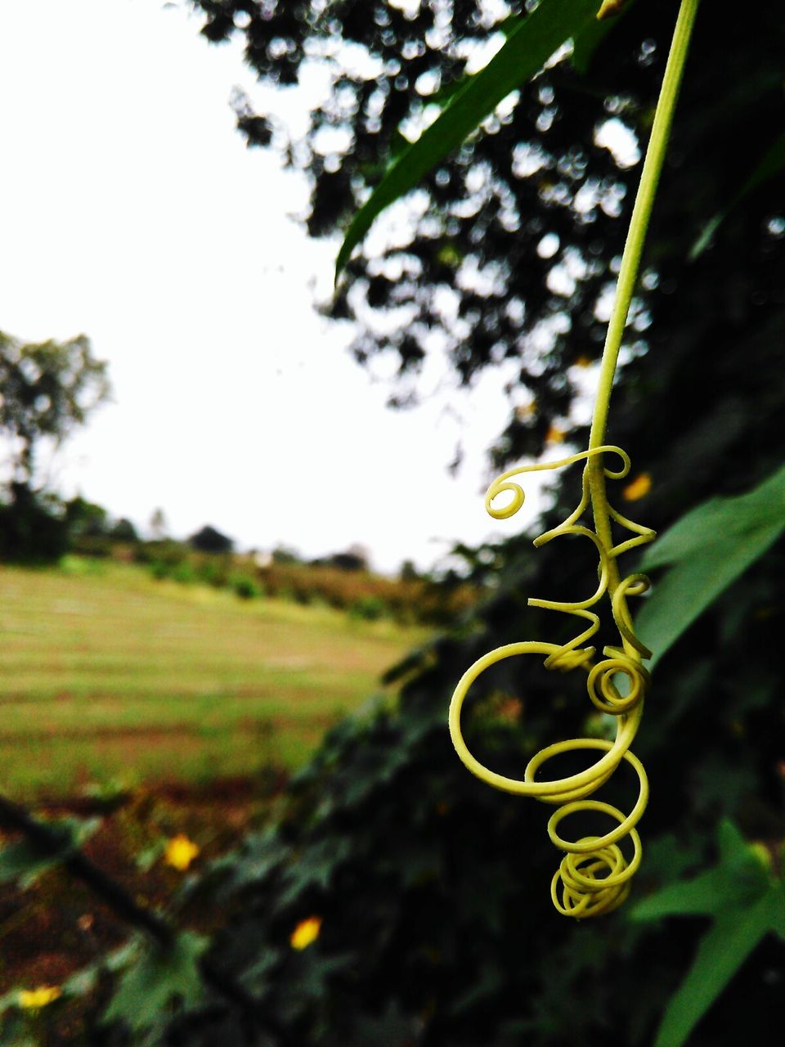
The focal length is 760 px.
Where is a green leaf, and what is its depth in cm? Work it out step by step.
Location: (712, 883)
Edges: (634, 919), (758, 859)
Size in pixels = sqrt((758 - 634)**2 + (919 - 859)**2) = 138 px
True size ~ 4.9 cm
Depth = focal length * true size / size in pixels = 760 * 4.9 / 138 = 27.0 cm
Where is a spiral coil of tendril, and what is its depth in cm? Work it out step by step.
Location: (583, 856)
Edges: (575, 455), (587, 915)
Size in pixels = sqrt((587 - 575)**2 + (915 - 455)**2) = 460 px
True size ~ 8.3 cm
Depth = focal length * true size / size in pixels = 760 * 8.3 / 460 = 13.7 cm
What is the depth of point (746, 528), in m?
0.198
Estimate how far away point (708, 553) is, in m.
0.200
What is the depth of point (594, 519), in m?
0.126
